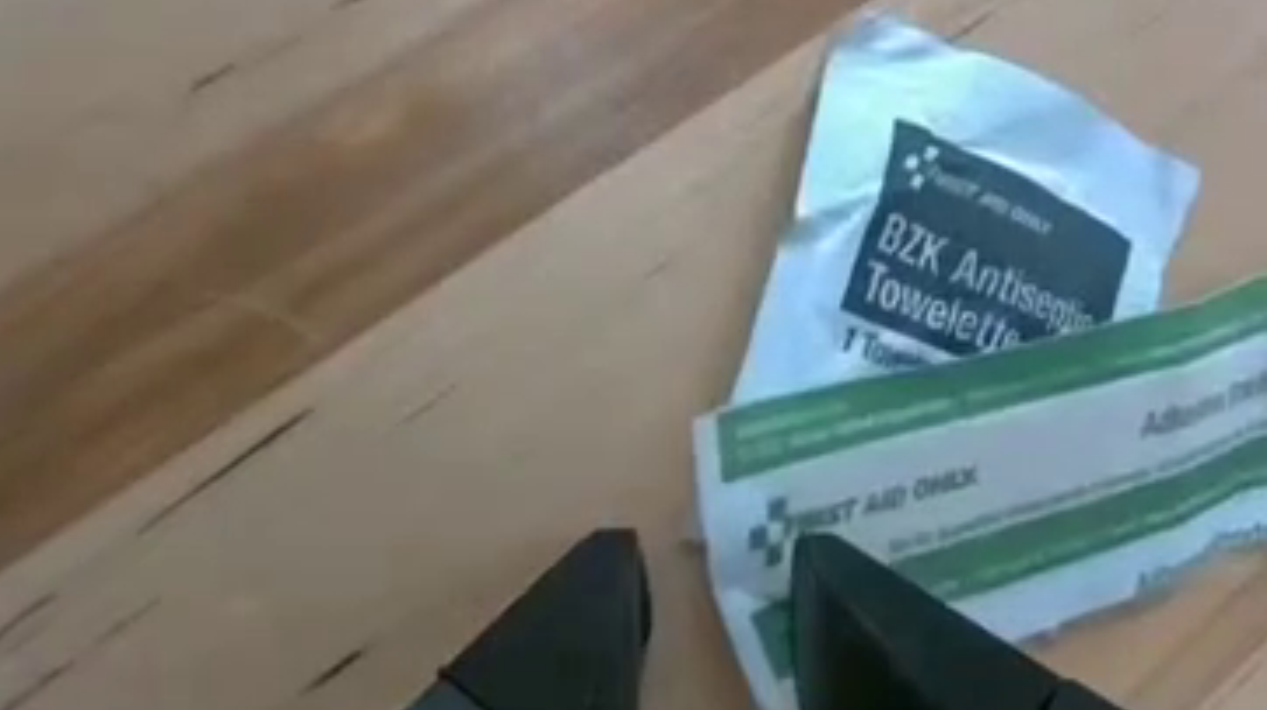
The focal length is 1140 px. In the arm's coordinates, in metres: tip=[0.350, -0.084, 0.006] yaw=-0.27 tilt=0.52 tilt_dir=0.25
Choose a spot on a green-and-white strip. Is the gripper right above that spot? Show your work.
Green-and-white strip: pixel (1048, 484)
Going straight down, the gripper lands at: (700, 582)
Error right in the image ≈ 0.044 m
Error up in the image ≈ 0.007 m
Image right, in the arm's axes = (cos(yaw), sin(yaw)) = (cos(-0.27), sin(-0.27)) = (0.964, -0.267)
Image up, in the arm's axes = (-sin(yaw), cos(yaw)) = (0.267, 0.964)
Move = error right × image right + error up × image up = 0.044 × (0.964, -0.267) + 0.007 × (0.267, 0.964) = (0.044, -0.005) m
Goal = tip + move = (0.350, -0.084) + (0.044, -0.005) = (0.394, -0.089) m
Distance to move = √(0.044² + (-0.005)²) = 0.044 m
Lined up (within 0.02 m)? 0.044 ≥ 0.02, so no
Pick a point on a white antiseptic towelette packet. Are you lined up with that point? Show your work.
White antiseptic towelette packet: pixel (988, 222)
Going straight down, the gripper lands at: (700, 582)
Error right in the image ≈ 0.034 m
Error up in the image ≈ 0.035 m
Image right, in the arm's axes = (cos(yaw), sin(yaw)) = (cos(-0.27), sin(-0.27)) = (0.964, -0.267)
Image up, in the arm's axes = (-sin(yaw), cos(yaw)) = (0.267, 0.964)
Move = error right × image right + error up × image up = 0.034 × (0.964, -0.267) + 0.035 × (0.267, 0.964) = (0.042, 0.025) m
Goal = tip + move = (0.350, -0.084) + (0.042, 0.025) = (0.392, -0.059) m
Distance to move = √(0.042² + 0.025²) = 0.049 m
Lined up (within 0.02 m)? 0.049 ≥ 0.02, so no
